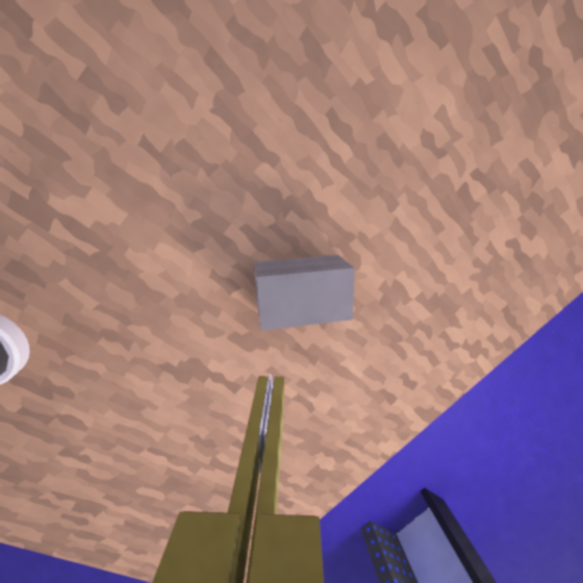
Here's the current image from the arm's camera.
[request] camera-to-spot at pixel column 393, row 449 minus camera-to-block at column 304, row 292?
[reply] ~7.6 inches
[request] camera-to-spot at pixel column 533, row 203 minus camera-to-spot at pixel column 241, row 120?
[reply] ~3.5 inches
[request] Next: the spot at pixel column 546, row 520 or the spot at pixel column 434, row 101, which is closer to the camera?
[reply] The spot at pixel column 434, row 101
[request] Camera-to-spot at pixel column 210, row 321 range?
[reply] ~14.4 inches
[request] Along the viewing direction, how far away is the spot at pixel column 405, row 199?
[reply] ~13.8 inches
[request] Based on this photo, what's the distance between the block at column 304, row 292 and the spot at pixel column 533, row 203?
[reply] ~12.7 inches
